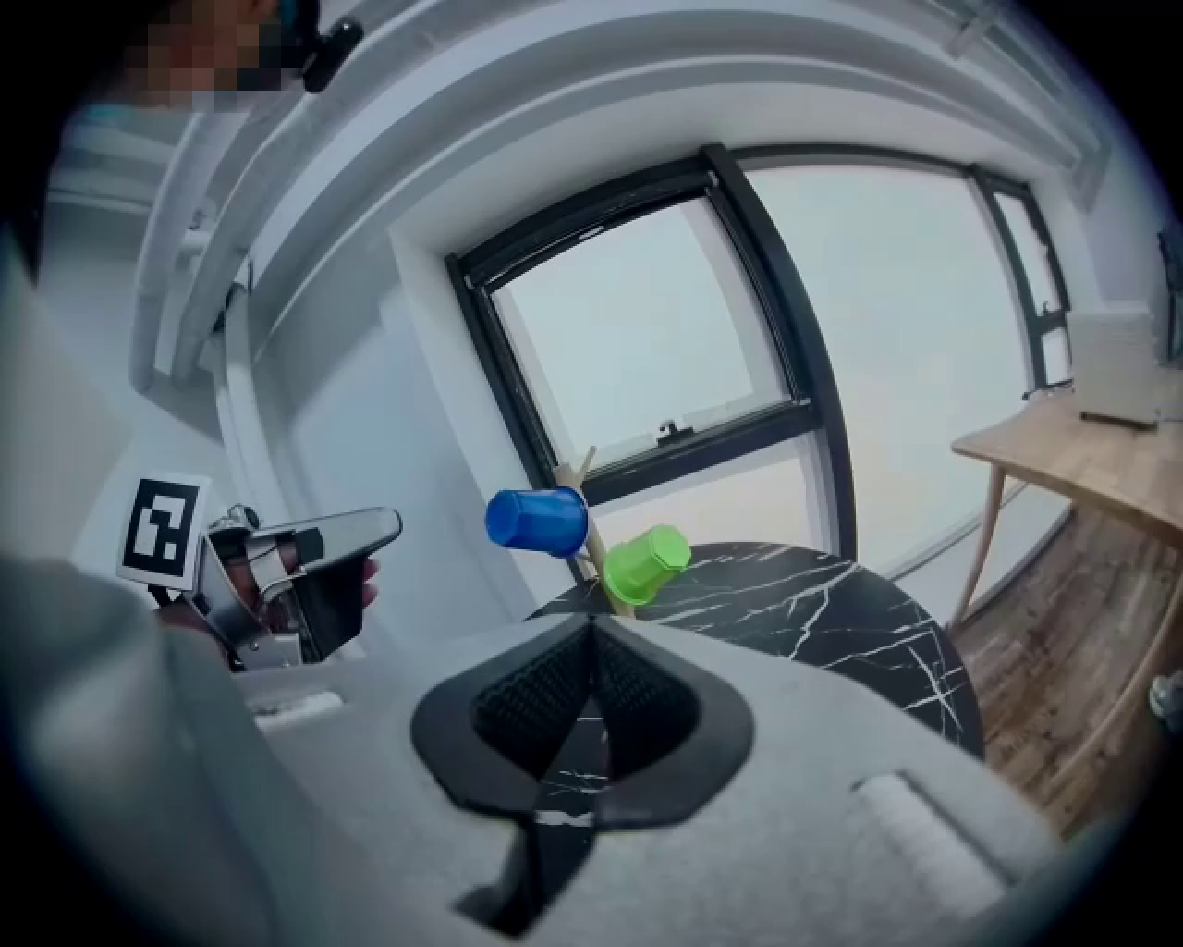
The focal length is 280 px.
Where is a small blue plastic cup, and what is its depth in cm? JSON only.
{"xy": [540, 520], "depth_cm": 23.1}
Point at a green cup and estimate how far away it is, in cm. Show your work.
Location: (642, 563)
Opposite edges: (626, 542), (664, 583)
Size in the image = sqrt((664 - 626)^2 + (583 - 542)^2) = 56 px
Physical size ≈ 5.5 cm
Depth = focal length * physical size / size in the image = 280 * 5.5 / 56 = 27.5 cm
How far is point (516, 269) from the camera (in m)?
0.746
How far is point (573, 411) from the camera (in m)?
0.915
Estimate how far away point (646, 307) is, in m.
0.791
